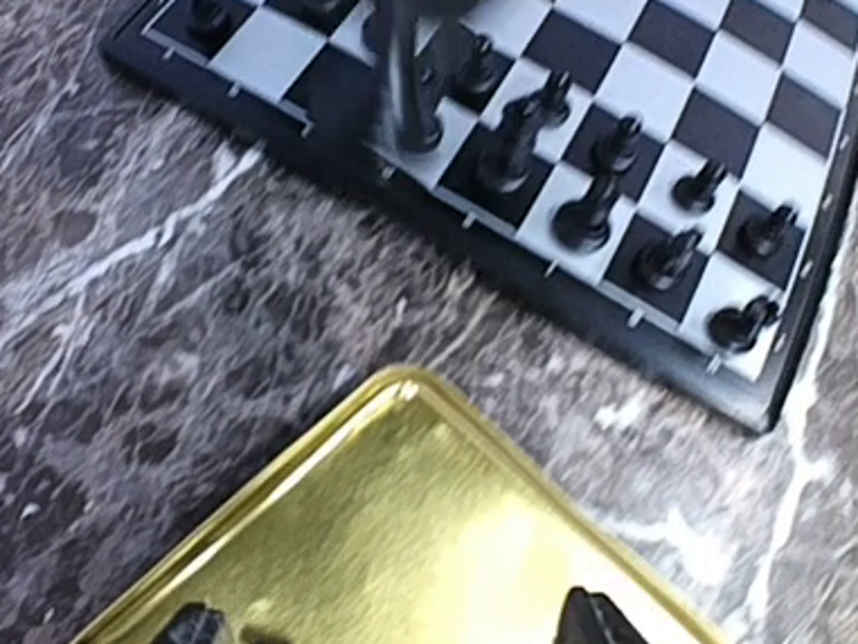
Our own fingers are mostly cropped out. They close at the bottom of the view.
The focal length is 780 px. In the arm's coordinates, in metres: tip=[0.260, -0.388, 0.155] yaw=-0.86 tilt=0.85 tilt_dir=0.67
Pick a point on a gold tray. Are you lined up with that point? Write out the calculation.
Gold tray: pixel (406, 548)
Spot straight below the gripper: (373, 592)
Error right in the image ≈ 0.011 m
Error up in the image ≈ 0.014 m
Image right, in the arm's axes = (cos(yaw), sin(yaw)) = (cos(-0.86), sin(-0.86)) = (0.652, -0.758)
Image up, in the arm's axes = (-sin(yaw), cos(yaw)) = (0.758, 0.652)
Move = error right * image right + error up * image up = 0.011 * (0.652, -0.758) + 0.014 * (0.758, 0.652) = (0.018, 0.001) m
New position = tip + move = (0.260, -0.388) + (0.018, 0.001) = (0.278, -0.387) m
Distance to move = sqrt(0.018^2 + 0.001^2) = 0.018 m
Lined up (within 0.02 m)? 0.018 < 0.02, so yes
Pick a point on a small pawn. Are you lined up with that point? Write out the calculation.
Small pawn: pixel (582, 221)
Spot straight below the gripper: (373, 592)
Error right in the image ≈ 0.068 m
Error up in the image ≈ 0.114 m
Image right, in the arm's axes = (cos(yaw), sin(yaw)) = (cos(-0.86), sin(-0.86)) = (0.652, -0.758)
Image up, in the arm's axes = (-sin(yaw), cos(yaw)) = (0.758, 0.652)
Move = error right * image right + error up * image up = 0.068 * (0.652, -0.758) + 0.114 * (0.758, 0.652) = (0.131, 0.023) m
New position = tip + move = (0.260, -0.388) + (0.131, 0.023) = (0.391, -0.365) m
Distance to move = sqrt(0.131^2 + 0.023^2) = 0.133 m
Lined up (within 0.02 m)? 0.133 >= 0.02, so no
